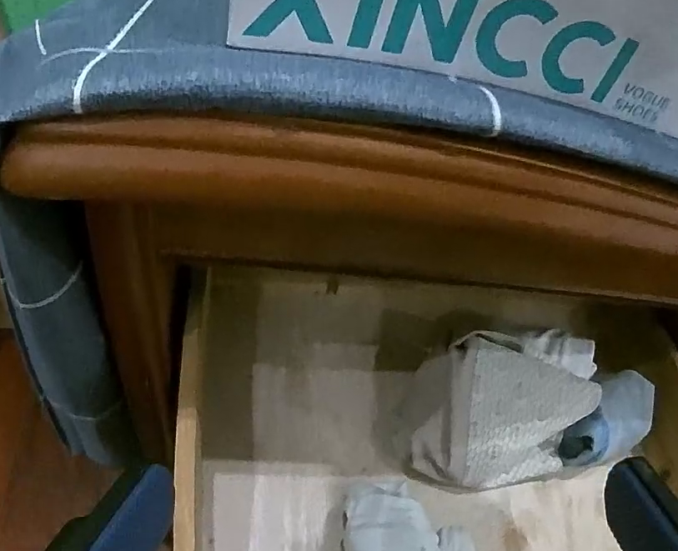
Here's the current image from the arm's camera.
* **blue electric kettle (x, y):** not visible
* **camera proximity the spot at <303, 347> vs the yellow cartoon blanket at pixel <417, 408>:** not found
